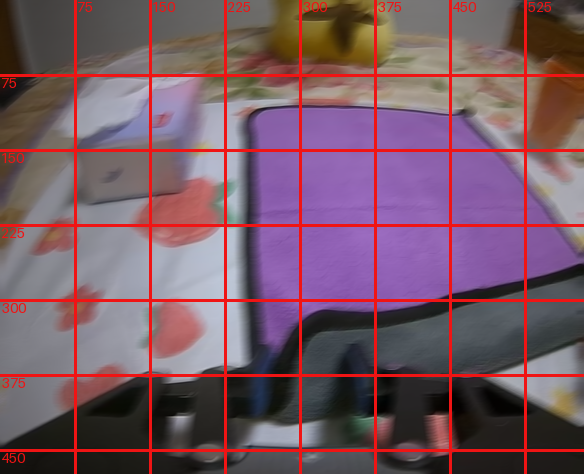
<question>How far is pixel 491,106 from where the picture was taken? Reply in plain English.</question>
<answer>Roughly 50.4 cm.</answer>
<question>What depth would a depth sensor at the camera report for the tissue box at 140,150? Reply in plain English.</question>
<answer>Approximately 23.3 cm.</answer>
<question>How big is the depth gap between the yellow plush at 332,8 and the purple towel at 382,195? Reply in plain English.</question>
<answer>The yellow plush at 332,8 is 22.6 cm farther back.</answer>
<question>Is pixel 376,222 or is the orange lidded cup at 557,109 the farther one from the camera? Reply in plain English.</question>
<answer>The orange lidded cup at 557,109, it's more distant.</answer>
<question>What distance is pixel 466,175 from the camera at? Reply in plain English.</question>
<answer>It's roughly 29.6 cm from the lens.</answer>
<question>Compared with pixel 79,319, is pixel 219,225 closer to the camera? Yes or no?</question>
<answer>No.</answer>
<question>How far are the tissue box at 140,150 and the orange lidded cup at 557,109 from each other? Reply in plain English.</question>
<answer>Around 46.3 cm, point to point.</answer>
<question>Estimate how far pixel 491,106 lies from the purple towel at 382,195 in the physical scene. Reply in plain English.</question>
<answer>42.6 cm</answer>
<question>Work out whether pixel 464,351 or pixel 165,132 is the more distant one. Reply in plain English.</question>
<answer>That would be pixel 165,132.</answer>
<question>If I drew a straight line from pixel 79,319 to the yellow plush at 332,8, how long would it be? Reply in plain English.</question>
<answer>Somewhere around 58.1 cm.</answer>
